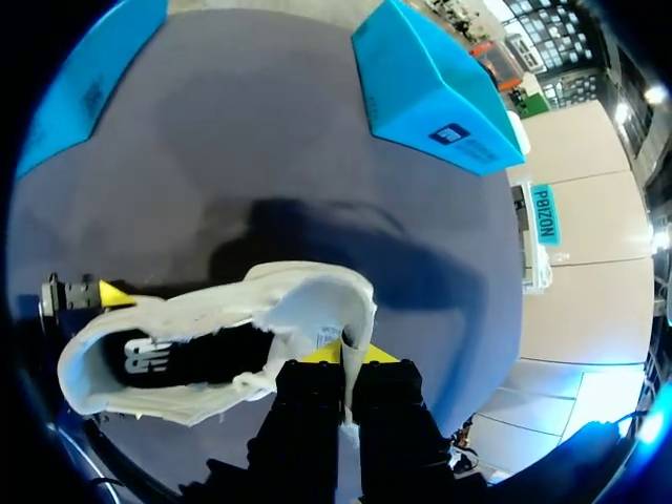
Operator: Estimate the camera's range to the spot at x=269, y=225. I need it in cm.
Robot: About 21.3 cm from the camera.
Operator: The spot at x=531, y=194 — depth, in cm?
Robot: That's 108.6 cm.
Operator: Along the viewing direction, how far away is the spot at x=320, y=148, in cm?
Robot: It's about 24.7 cm away.
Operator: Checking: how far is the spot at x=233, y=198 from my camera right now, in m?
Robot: Looks like 0.194 m.
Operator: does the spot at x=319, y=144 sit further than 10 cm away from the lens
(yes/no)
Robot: yes
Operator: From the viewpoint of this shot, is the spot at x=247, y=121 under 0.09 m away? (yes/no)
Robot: no
